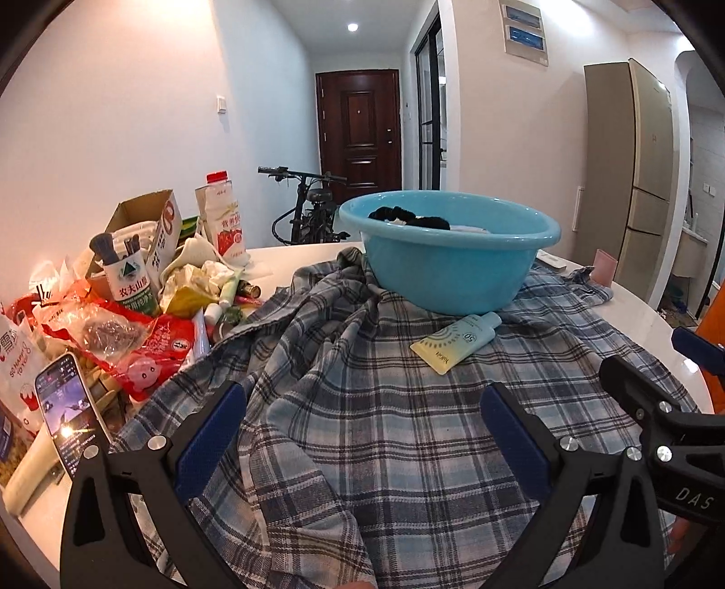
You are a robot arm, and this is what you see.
**Question:** Between the surface at column 360, row 492 and the surface at column 453, row 478, what's the distance? Reply in plain English.
**Answer:** ~6.6 centimetres

**Question:** Find the distance between the surface at column 348, row 84 and the camera. Reply in plain English.
**Answer:** 302.3 centimetres.

**Question:** Checking: how far is the surface at column 422, row 126 from the surface at column 388, row 205? Reply in plain English.
**Answer:** ~271.4 centimetres

**Question:** Depth ordering question: the surface at column 550, row 226 in front of the surface at column 360, row 492 relative to the camera? (yes/no)
**Answer:** No.

**Question:** distance camera the surface at column 422, row 126
Reply in plain English.
**Answer:** Somewhere near 247.3 centimetres.

**Question:** How far back from the lens is the surface at column 234, row 510? Reply in plain English.
**Answer:** Close to 13.4 centimetres.

**Question:** Compute the norm of the vector from the surface at column 348, row 84 to the surface at column 234, row 510. Reply in plain English.
**Answer:** 432.3 centimetres or so.

